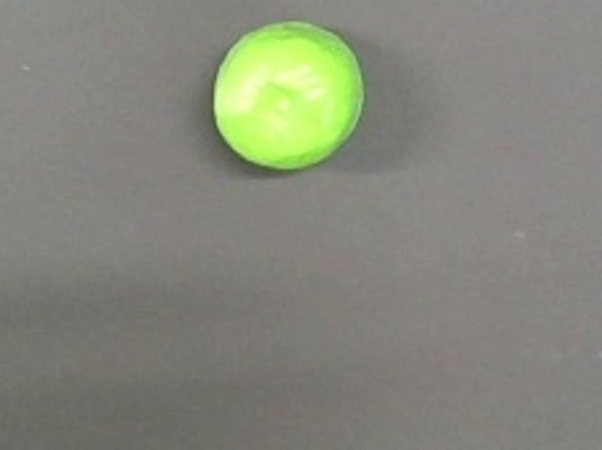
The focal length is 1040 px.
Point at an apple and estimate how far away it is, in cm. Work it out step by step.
Pixel: (290, 97)
Edges: (212, 97), (365, 97)
Size in the image = 365 − 212 = 153 px
Real size ≈ 7.7 cm
Distance from the camera = focal length × real size ÷ size in the image = 1040 × 7.7 ÷ 153 = 52.3 cm
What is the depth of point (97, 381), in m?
0.615
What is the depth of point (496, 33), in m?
0.565
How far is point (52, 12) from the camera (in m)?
0.568
